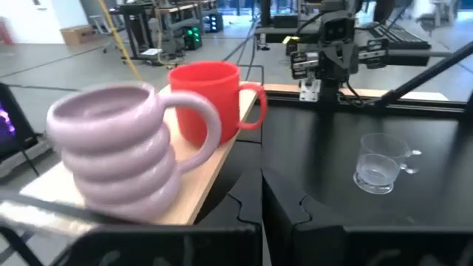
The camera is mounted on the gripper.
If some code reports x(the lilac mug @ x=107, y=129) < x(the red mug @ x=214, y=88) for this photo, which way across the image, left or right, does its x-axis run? Right.
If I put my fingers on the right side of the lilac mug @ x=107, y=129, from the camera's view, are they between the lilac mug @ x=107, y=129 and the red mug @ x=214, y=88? Yes.
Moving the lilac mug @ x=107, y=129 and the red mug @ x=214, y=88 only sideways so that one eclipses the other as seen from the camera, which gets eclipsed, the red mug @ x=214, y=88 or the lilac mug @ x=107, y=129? The red mug.
